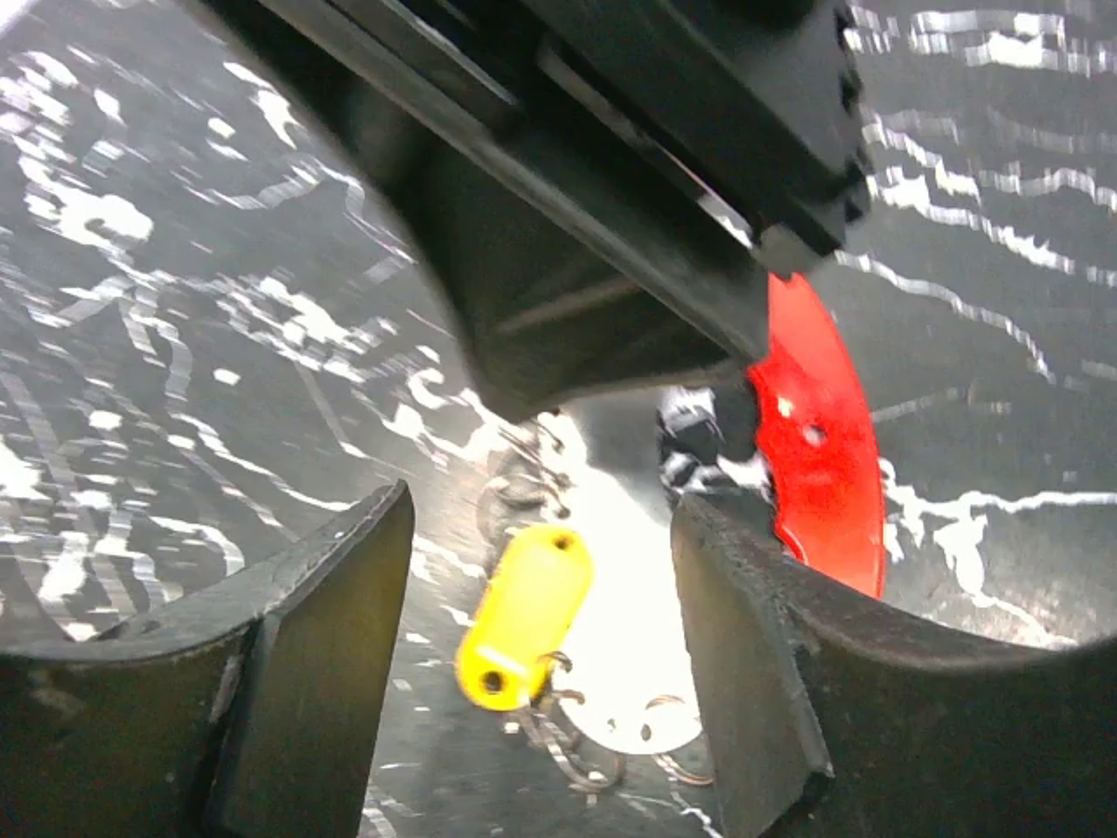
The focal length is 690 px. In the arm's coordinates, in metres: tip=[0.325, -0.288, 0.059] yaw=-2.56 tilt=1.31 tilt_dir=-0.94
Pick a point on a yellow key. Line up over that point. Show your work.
Yellow key: pixel (541, 583)
Where the gripper would land: (562, 546)
Gap right in the image ~ -0.006 m
Gap up in the image ~ -0.009 m
Image right, in the arm's axes = (cos(yaw), sin(yaw)) = (cos(-2.56), sin(-2.56)) = (-0.836, -0.549)
Image up, in the arm's axes = (-sin(yaw), cos(yaw)) = (0.549, -0.836)
Move = gap right * image right + gap up * image up = -0.006 * (-0.836, -0.549) + (-0.009) * (0.549, -0.836) = (0.000, 0.011) m
New position = tip + move = (0.325, -0.288) + (0.000, 0.011) = (0.325, -0.277) m
Length of the move = sqrt(0.000**2 + 0.011**2) = 0.011 m
Lined up before the move (within 0.02 m)? 0.011 < 0.02, so yes
